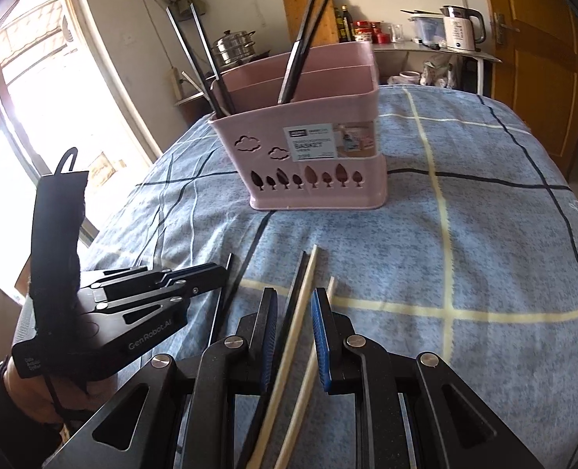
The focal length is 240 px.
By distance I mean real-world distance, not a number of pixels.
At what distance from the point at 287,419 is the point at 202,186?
0.988 feet

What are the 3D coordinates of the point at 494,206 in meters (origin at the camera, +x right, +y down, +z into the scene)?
(0.197, -0.027, 0.166)

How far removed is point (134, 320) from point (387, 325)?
158 mm

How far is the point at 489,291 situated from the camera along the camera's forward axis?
0.414 ft

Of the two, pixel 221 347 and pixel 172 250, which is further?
pixel 172 250

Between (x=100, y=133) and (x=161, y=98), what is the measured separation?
2.336m

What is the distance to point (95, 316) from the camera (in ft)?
0.320

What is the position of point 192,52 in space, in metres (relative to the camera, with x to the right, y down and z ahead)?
(-0.088, -0.164, 0.157)

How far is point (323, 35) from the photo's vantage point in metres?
1.057

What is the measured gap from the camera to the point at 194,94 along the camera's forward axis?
4.149ft

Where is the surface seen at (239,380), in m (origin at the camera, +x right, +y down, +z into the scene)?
(-0.016, 0.046, 0.065)

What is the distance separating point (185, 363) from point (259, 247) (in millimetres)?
153

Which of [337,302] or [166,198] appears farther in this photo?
[166,198]

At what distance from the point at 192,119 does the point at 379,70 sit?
1265mm

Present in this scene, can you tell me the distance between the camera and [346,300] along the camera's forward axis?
0.538 ft

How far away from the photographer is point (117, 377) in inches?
6.34

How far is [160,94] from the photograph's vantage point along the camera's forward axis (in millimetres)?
1148

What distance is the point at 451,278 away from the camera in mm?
144

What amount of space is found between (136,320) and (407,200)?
9.22 inches

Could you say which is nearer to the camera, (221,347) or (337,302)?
(221,347)

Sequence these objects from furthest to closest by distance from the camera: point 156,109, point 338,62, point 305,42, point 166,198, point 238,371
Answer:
point 156,109 > point 166,198 > point 338,62 > point 305,42 > point 238,371

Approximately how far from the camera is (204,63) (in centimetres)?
136.5

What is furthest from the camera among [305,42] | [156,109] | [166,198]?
[156,109]
